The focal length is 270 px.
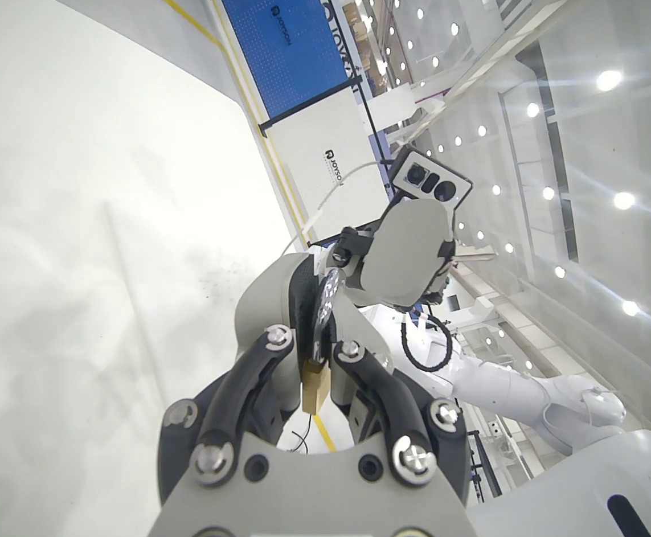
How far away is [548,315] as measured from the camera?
5081 mm

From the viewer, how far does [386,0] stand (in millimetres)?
5509

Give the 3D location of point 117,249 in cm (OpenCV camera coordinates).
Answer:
(-18.3, -1.7, 23.0)

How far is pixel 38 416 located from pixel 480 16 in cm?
632.4

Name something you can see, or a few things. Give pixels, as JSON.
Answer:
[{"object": "brass", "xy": [315, 390]}]

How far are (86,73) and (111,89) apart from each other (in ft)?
0.09

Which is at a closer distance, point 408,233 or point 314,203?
point 408,233

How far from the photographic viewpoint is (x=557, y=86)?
3.65 metres

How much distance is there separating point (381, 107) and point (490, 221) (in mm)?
3299

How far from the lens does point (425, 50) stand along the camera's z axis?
5507mm

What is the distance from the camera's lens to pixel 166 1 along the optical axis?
1.73 meters

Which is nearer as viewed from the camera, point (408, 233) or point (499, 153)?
point (408, 233)

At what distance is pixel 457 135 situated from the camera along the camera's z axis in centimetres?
604.4

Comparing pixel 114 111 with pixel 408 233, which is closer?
pixel 408 233

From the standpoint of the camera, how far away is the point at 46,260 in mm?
175

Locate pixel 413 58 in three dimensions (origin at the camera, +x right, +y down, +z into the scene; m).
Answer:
(1.894, -4.525, 5.868)

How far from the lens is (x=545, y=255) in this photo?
4.79 meters

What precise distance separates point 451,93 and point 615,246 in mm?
3859
